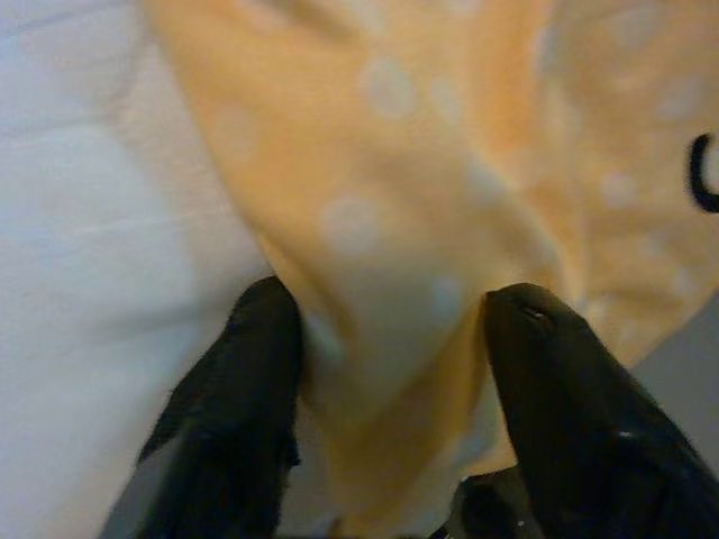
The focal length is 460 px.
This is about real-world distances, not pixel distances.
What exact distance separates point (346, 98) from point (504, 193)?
0.121 ft

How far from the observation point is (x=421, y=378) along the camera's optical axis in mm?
94

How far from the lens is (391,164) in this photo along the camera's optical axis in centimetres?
7.8

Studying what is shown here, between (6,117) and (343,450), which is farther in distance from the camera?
(343,450)

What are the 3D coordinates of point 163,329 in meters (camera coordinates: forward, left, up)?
(0.092, 0.040, -0.012)

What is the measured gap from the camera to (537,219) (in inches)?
3.86

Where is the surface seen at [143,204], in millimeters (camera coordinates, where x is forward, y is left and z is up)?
(86, 41, 12)

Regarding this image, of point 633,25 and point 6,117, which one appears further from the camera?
point 633,25

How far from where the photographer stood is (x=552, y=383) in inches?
2.75

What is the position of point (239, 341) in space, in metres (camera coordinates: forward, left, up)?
(0.075, 0.020, -0.012)

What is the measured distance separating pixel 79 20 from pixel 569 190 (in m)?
0.101

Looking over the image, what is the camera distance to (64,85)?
78 millimetres

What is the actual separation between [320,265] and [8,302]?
5.8 cm

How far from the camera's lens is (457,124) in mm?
83

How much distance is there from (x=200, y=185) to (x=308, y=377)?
0.042 m

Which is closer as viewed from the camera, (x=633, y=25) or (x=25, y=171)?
(x=25, y=171)

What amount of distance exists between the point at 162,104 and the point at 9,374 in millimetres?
58

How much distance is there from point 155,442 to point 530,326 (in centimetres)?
6.1

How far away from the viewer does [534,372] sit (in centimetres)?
7.5

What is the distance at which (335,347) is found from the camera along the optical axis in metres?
0.087

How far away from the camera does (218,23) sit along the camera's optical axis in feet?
0.240
